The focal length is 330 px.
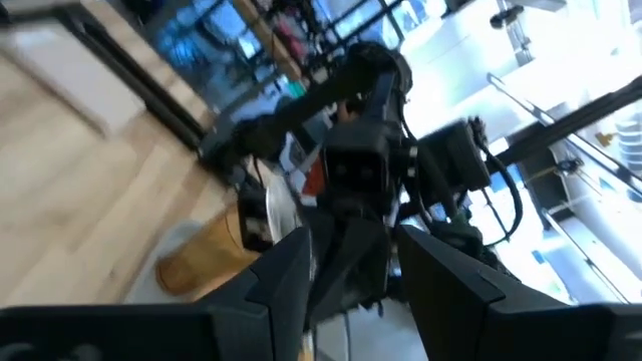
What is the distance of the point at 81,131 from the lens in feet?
1.57

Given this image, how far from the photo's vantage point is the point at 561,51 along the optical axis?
3.83 meters

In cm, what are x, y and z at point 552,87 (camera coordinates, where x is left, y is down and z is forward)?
(-293.6, -124.2, 413.8)

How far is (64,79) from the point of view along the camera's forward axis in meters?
0.48

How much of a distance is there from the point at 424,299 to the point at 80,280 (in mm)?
437

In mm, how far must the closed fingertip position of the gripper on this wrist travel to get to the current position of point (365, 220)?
113

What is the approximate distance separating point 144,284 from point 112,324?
0.48 meters

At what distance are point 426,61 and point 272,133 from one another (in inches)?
191.38

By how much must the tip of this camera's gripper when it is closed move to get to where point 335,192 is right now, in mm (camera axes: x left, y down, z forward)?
(1, -13, 141)

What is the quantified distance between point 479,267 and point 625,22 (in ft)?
12.17

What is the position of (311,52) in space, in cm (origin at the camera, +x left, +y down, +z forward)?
(8.1, -84.2, 207.4)

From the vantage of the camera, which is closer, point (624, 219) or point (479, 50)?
point (624, 219)

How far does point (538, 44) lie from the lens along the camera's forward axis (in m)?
4.34

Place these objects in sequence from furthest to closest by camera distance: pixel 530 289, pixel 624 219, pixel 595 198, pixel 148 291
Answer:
1. pixel 595 198
2. pixel 624 219
3. pixel 148 291
4. pixel 530 289

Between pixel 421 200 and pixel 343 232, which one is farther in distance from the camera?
pixel 421 200

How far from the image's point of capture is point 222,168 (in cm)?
70.4

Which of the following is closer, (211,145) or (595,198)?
(211,145)

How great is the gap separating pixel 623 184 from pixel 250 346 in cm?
332.3

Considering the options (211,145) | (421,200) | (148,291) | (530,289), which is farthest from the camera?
(211,145)

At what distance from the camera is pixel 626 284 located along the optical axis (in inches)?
148.23

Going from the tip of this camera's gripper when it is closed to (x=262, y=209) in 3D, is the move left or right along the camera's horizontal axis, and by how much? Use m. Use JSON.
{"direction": "left", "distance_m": 0.058}

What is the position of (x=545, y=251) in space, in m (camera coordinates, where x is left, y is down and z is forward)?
(-3.221, 0.977, 4.688)

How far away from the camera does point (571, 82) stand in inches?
147.89

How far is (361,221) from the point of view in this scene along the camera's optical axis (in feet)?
0.72

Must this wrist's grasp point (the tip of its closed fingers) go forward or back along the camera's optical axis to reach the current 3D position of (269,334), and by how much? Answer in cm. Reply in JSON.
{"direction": "back", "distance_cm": 5.3}

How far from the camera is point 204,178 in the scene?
0.67 metres

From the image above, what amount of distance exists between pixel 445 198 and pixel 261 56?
8.996 ft
